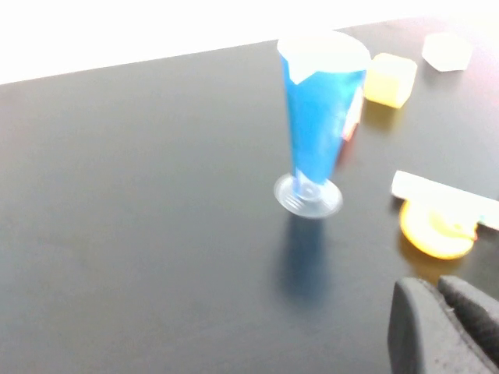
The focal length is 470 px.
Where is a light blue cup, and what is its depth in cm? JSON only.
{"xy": [324, 65], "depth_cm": 30.2}
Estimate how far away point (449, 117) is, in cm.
50.3
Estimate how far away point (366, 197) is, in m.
0.399
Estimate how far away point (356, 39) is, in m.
0.662
